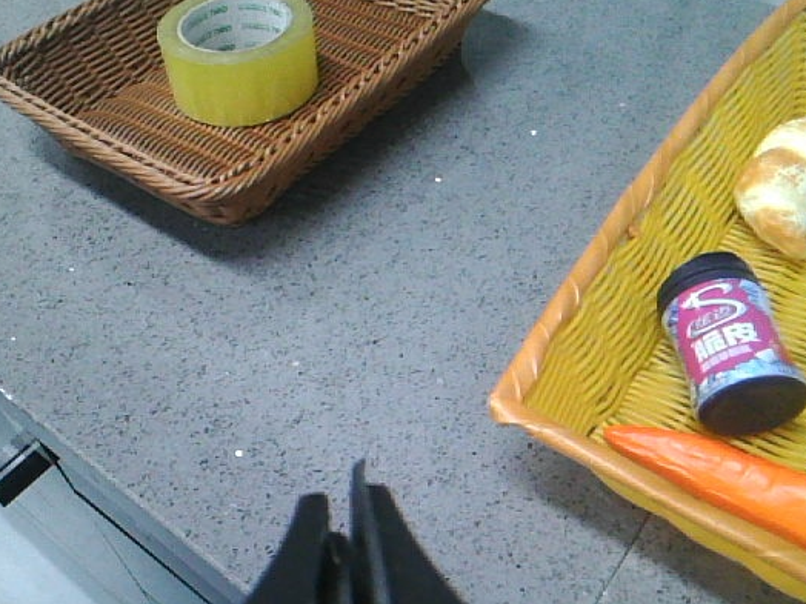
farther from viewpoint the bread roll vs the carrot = the bread roll
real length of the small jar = 3.5 inches
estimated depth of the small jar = 13.5 inches
